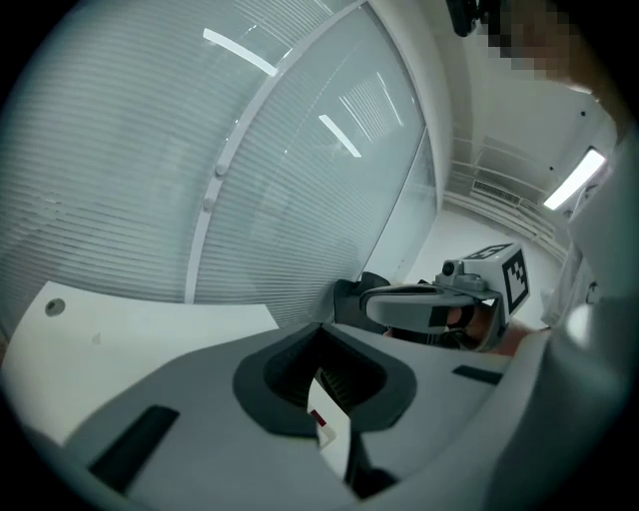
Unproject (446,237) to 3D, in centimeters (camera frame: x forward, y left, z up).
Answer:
(244.6, -246.7, 33.8)

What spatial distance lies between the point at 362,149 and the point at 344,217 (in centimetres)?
35.2

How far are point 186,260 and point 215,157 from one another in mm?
311

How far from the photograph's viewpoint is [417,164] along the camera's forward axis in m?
1.048

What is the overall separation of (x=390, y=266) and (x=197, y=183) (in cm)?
177.2

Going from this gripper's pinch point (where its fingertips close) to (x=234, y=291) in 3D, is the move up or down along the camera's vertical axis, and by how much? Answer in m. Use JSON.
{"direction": "down", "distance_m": 0.093}

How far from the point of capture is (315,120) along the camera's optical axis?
43.6cm

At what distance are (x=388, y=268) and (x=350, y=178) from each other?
1244 mm

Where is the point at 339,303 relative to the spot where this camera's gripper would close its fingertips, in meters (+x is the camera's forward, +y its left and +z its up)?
(0.756, -0.104, -0.243)

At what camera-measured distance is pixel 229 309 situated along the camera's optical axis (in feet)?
1.445

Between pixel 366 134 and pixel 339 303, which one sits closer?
pixel 366 134

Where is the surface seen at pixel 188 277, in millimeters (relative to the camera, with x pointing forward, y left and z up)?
(374, 411, -74)

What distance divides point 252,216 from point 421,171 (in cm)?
152.2

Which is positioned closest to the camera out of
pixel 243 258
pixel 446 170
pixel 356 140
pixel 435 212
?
pixel 243 258

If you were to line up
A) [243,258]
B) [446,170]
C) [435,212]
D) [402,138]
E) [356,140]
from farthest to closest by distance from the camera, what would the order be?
[435,212] → [446,170] → [402,138] → [356,140] → [243,258]

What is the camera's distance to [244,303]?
0.580m

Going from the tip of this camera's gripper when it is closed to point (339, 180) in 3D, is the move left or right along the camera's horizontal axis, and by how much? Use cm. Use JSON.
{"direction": "right", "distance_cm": 7.7}

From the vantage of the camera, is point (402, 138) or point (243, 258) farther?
point (402, 138)

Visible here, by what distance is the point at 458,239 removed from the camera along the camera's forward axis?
2328mm

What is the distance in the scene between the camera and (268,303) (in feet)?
2.207

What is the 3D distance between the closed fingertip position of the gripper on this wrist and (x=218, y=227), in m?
0.457

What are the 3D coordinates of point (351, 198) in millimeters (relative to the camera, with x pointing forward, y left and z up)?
(728, -156, 285)

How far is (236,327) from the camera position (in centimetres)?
39.3

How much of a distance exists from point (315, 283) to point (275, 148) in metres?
0.671

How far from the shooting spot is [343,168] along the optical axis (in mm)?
614

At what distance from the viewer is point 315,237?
68.8 cm

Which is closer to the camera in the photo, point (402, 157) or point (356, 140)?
point (356, 140)
